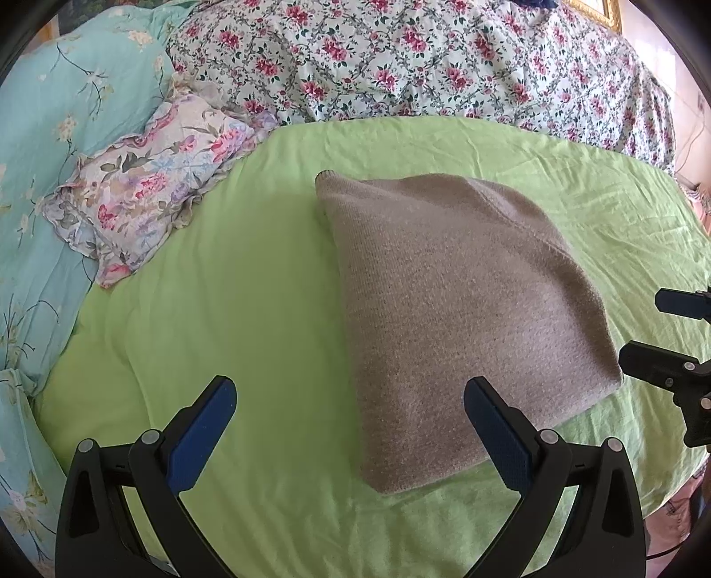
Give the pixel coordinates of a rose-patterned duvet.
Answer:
[422, 62]

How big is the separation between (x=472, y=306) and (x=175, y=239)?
0.412m

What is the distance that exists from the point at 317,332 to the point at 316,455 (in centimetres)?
10.8

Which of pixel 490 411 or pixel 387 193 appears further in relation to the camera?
pixel 387 193

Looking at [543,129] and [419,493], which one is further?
[543,129]

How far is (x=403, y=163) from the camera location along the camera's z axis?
0.383 metres

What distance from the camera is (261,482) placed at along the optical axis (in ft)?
0.542

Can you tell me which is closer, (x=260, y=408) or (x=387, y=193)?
(x=260, y=408)

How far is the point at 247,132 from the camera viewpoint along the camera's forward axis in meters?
0.463

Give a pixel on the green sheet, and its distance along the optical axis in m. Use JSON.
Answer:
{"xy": [249, 320], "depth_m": 0.258}

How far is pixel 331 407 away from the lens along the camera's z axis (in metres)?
0.199

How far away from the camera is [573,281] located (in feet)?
0.592

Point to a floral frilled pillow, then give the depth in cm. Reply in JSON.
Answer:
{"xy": [151, 187], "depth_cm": 32.7}

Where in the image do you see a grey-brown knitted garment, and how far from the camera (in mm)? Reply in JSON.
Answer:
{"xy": [458, 307], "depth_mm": 176}

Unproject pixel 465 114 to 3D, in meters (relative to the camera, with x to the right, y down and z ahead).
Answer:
(0.244, -0.391, 0.451)

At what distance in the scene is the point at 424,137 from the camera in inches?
16.29

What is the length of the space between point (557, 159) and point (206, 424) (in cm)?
63.1

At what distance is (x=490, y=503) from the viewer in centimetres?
13.6

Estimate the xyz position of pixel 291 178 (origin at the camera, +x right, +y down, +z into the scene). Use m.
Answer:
(-0.090, -0.184, 0.387)

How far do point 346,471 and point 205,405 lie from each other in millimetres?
130

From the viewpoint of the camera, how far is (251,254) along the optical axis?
31.3 centimetres

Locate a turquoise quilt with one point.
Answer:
[49, 134]
